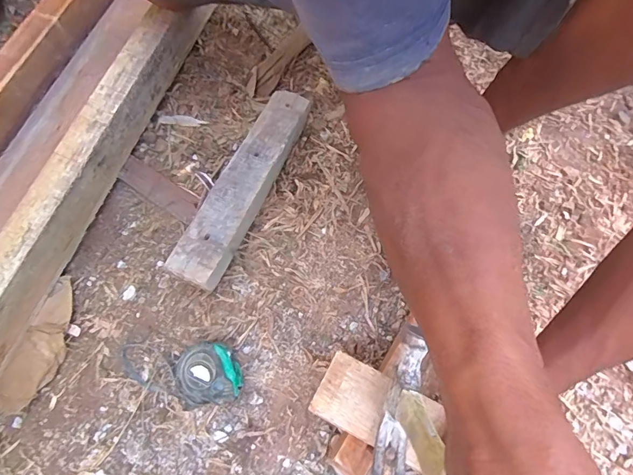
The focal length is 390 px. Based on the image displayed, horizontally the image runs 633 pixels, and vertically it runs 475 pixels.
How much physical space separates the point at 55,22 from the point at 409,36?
1.753ft

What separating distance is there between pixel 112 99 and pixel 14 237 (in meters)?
0.20

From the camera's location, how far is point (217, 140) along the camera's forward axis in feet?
1.84

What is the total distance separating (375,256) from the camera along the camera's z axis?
49.2cm

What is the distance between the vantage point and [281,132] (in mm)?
522

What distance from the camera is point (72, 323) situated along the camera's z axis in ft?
1.48

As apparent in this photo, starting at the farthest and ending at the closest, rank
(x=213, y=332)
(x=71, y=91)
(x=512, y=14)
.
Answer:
(x=71, y=91)
(x=213, y=332)
(x=512, y=14)

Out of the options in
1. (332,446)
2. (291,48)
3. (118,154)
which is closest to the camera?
(332,446)

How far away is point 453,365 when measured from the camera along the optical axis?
0.447 feet

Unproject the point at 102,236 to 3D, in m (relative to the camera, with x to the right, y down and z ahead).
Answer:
(-0.276, -0.001, 0.508)

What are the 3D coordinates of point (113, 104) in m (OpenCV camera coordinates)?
(-0.247, -0.162, 0.480)

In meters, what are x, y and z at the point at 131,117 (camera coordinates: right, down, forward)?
(-0.240, -0.155, 0.510)

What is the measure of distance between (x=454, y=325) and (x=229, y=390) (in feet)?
1.04

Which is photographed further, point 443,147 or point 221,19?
point 221,19

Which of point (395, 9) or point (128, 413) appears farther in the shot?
point (128, 413)

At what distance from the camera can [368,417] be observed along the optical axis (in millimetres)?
343

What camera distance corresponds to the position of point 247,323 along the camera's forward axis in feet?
1.51

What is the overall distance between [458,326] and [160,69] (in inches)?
21.29

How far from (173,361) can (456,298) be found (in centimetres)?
39.0

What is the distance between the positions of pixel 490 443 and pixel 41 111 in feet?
2.08

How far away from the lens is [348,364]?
1.194 ft

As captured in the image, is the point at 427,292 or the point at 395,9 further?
the point at 395,9

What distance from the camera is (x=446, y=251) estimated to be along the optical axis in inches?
6.46
